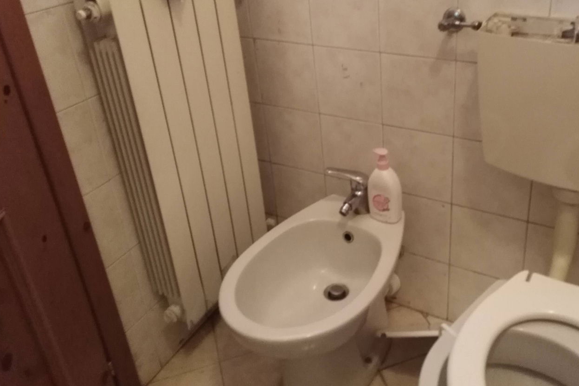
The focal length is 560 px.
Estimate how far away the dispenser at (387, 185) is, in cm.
141.4
